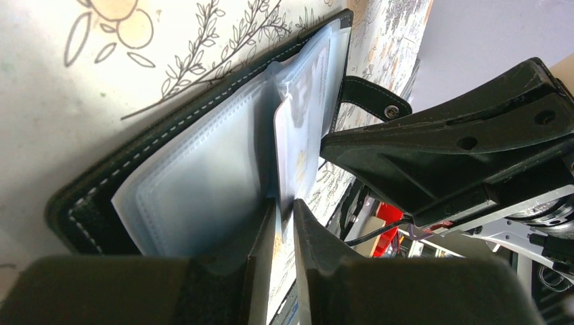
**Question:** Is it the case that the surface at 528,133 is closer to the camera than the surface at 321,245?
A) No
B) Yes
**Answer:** A) No

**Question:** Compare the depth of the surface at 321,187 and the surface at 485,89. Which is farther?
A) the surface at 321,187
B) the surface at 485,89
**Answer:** A) the surface at 321,187

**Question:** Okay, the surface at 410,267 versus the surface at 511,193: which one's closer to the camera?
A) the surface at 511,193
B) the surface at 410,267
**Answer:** B) the surface at 410,267

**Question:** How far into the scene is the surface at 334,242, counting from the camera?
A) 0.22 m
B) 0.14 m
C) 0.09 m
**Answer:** C) 0.09 m

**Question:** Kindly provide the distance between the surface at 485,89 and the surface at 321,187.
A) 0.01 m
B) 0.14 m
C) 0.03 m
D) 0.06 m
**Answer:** B) 0.14 m

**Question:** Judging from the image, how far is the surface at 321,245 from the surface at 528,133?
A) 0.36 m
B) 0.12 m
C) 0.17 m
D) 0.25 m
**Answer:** B) 0.12 m

